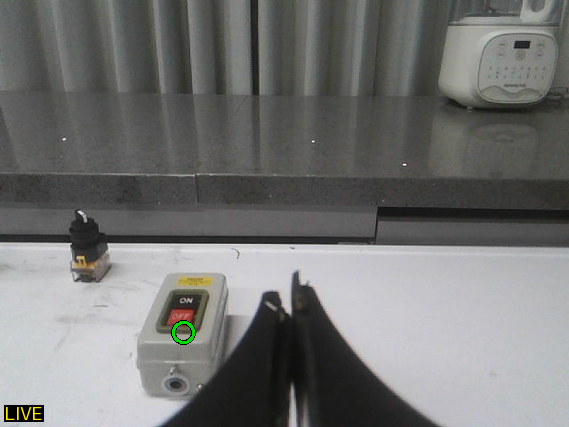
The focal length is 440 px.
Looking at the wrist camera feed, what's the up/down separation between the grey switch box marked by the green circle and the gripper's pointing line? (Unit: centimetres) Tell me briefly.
Nudge it 13.2cm down.
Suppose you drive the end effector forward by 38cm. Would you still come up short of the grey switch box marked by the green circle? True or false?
false
